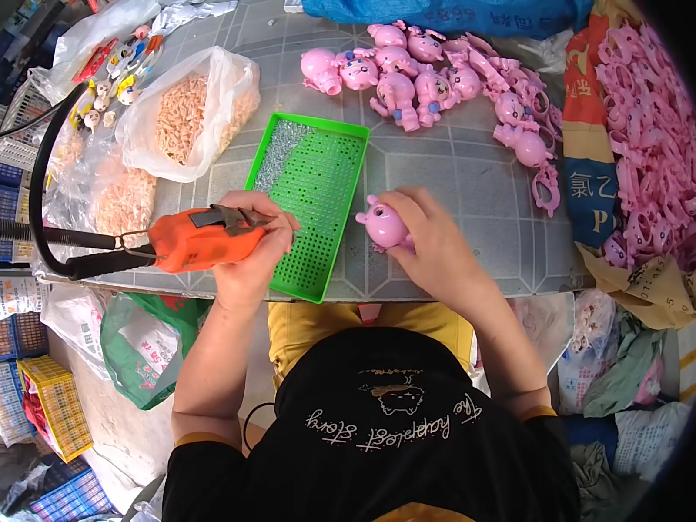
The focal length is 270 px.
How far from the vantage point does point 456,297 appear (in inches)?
9.86

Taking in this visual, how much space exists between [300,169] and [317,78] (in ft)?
0.498

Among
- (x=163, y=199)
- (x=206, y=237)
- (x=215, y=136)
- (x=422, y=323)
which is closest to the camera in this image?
(x=206, y=237)

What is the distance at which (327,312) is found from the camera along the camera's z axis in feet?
1.755

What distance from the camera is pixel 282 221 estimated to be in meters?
0.230

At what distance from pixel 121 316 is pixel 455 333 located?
852 millimetres

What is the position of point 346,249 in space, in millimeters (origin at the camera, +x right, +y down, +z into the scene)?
(-2, -16, 365)

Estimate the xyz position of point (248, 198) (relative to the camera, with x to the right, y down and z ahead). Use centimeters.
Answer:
(-7.5, -4.8, 19.0)

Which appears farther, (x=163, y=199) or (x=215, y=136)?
(x=163, y=199)

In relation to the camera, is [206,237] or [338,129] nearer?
[206,237]

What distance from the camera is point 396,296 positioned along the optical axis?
36.1 centimetres

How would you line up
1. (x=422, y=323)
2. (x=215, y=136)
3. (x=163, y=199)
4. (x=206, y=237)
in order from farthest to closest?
(x=422, y=323) > (x=163, y=199) > (x=215, y=136) > (x=206, y=237)

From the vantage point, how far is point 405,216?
0.887 feet

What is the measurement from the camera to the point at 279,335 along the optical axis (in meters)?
0.497

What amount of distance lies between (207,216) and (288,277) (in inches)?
8.76

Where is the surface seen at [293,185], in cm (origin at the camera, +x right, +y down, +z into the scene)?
(-7.5, -10.6, 35.8)

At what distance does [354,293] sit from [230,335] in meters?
0.174

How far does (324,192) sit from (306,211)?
36 millimetres

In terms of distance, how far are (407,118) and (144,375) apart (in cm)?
91.9

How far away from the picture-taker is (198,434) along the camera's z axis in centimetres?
22.4

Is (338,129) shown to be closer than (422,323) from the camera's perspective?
Yes

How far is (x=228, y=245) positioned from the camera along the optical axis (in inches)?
6.38

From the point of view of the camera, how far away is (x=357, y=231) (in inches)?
14.36
